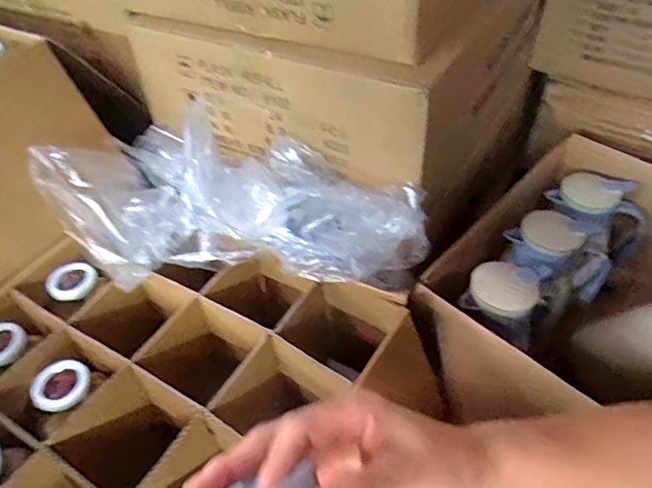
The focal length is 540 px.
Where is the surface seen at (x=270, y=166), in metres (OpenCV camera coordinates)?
(-0.074, -0.104, 0.713)

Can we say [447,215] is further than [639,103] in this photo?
Yes

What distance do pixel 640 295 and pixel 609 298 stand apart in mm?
49

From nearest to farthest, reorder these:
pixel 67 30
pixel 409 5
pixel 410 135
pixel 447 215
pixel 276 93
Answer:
pixel 409 5 → pixel 410 135 → pixel 276 93 → pixel 67 30 → pixel 447 215

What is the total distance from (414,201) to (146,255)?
338mm

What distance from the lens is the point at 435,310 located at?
2.248 feet

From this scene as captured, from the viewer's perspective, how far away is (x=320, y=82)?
62.2 centimetres

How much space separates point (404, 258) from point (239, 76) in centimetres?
31.4

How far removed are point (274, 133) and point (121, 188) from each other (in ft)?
0.813

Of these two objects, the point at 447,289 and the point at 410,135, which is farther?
the point at 447,289

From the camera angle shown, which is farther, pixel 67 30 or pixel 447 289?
pixel 67 30

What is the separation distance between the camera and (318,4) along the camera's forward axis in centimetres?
59.7

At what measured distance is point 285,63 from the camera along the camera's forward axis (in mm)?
635

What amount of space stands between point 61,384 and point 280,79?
435mm

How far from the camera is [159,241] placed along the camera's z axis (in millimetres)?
703

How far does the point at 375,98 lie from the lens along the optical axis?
1.945 feet

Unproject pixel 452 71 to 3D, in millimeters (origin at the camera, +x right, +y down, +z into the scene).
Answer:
(255, -347, 1079)

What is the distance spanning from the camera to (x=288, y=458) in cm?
24.4

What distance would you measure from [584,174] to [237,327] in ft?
2.123

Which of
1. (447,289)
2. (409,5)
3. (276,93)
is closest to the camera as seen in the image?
(409,5)

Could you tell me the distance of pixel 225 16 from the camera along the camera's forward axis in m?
0.677

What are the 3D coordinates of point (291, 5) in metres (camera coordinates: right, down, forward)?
(-0.040, -0.275, 0.616)

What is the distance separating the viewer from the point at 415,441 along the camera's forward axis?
266 mm
